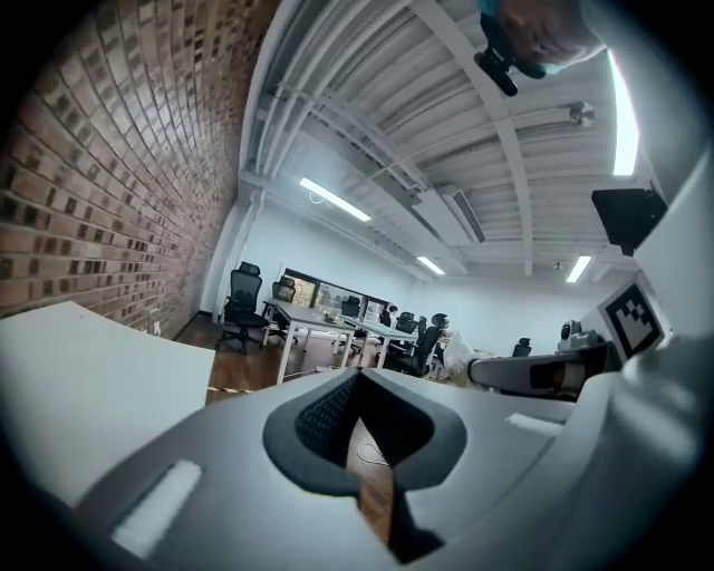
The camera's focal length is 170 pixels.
The range from the camera to pixel column 216, row 228 is 2.07 m.
In terms of distance to the camera, between pixel column 271, row 180 and pixel column 322, row 144 the larger belongs to pixel column 271, row 180.
Pixel column 244, row 206 is at a depth of 2.68 m.
The distance from the camera to pixel column 292, row 253 exceeds that to pixel column 344, row 157 by 1.57 m.
Straight-line distance, pixel column 322, row 144 to pixel column 292, row 253: 2.19 m.
